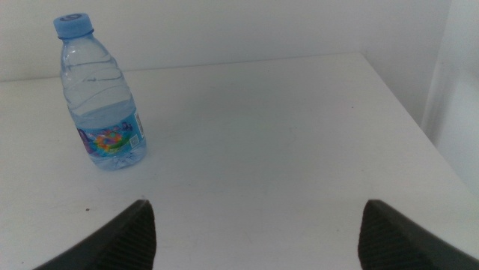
How far across, left or right, is the bottle at (x=102, y=108) from the jaws, in cm? Return JSON. Positive means right.
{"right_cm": -14.3}
Does the blue label at (x=108, y=142) appear on the left or right relative to the tool tip? Return JSON.
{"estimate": "left"}
How much farther forward along the approach axis is the bottle at (x=102, y=108) than the fingertips, in cm? Return JSON.
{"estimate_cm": 22.5}
How far forward, along the gripper's axis, is the blue label at (x=108, y=142) from the tips of the jaws, in cm? Return JSON.
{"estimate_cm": 22.9}
